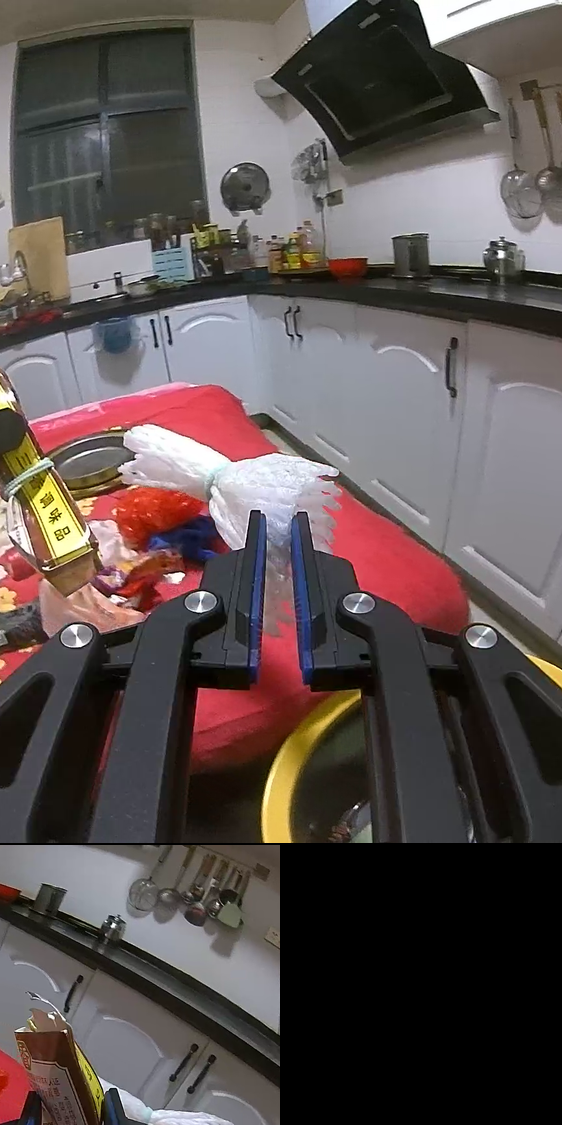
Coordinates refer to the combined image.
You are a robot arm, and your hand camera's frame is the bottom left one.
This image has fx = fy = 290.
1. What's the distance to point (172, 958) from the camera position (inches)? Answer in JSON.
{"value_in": 54.2}
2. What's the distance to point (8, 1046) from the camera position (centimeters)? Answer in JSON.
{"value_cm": 97.8}
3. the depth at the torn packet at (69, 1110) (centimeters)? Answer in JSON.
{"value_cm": 9.8}
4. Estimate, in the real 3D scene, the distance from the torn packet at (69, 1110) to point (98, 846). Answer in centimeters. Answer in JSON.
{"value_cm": 161.3}
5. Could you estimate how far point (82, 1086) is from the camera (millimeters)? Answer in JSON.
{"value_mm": 97}
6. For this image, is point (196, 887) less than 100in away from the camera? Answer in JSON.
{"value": true}
